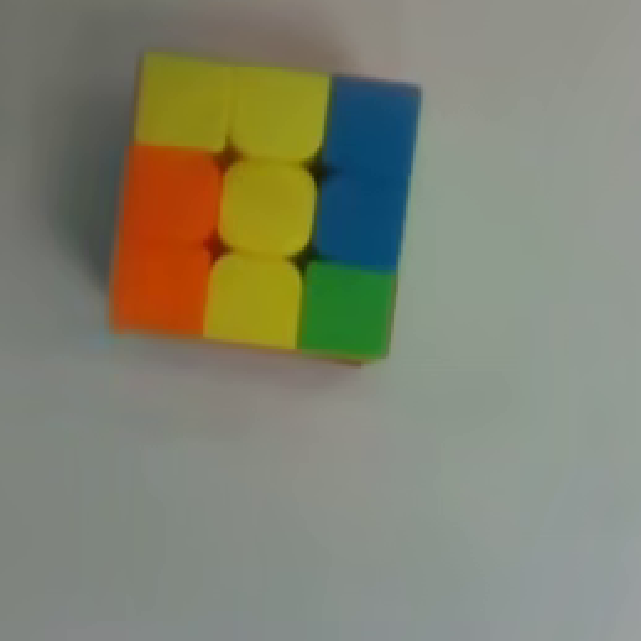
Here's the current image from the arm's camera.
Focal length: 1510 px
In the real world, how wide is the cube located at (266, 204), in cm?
About 5.5 cm.
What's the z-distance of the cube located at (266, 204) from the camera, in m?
About 0.300 m.
